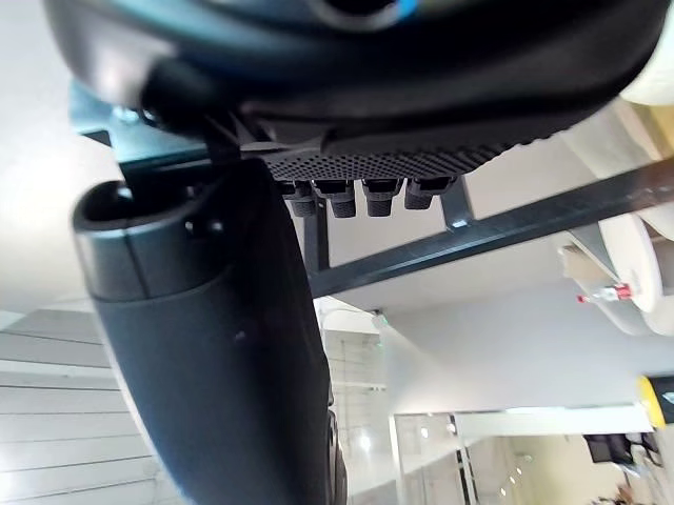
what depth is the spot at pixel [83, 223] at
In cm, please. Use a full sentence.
The spot at pixel [83, 223] is at a depth of 4.5 cm.
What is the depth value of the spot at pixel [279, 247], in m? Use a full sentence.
The estimated depth of the spot at pixel [279, 247] from the camera is 0.062 m.
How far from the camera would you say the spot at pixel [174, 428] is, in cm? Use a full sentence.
The distance between the lens and the spot at pixel [174, 428] is 5.5 cm.
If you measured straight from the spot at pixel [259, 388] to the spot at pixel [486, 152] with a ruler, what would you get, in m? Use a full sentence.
The spot at pixel [486, 152] lies at a distance from the spot at pixel [259, 388] of about 0.062 m.
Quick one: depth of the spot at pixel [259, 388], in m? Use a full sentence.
Along the camera's viewing axis, the spot at pixel [259, 388] is 0.056 m out.
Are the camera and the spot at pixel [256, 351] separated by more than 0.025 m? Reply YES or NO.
YES
